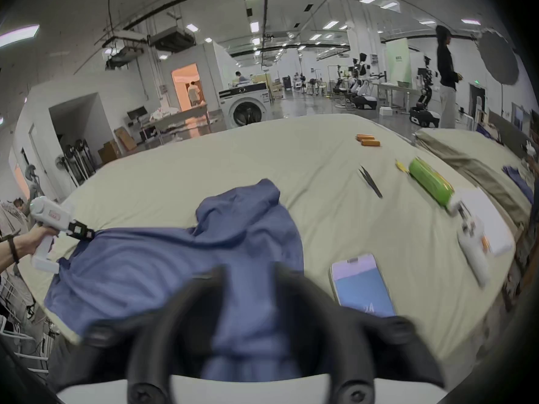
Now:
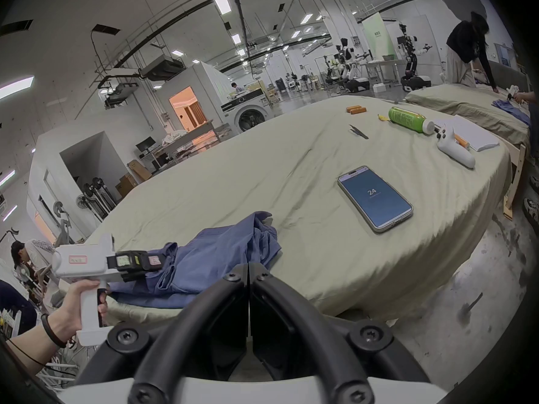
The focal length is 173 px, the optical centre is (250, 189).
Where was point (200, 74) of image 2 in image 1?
[209, 53]
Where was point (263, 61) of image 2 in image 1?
[276, 56]
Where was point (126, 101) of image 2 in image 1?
[128, 65]
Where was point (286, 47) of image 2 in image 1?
[302, 47]
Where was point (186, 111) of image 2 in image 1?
[185, 87]
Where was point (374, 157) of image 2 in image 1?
[385, 239]
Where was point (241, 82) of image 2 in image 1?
[248, 71]
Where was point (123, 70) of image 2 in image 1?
[132, 33]
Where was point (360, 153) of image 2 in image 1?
[369, 224]
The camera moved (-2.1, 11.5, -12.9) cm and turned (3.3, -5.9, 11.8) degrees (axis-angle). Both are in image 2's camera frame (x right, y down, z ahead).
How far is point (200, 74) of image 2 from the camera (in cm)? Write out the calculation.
In image 1: (209, 53)
Lens distortion: too large to triangulate
Depth ≈ 578.7 cm
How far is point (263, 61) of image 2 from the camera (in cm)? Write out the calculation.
In image 1: (276, 56)
Lens distortion: too large to triangulate
Depth ≈ 669.8 cm
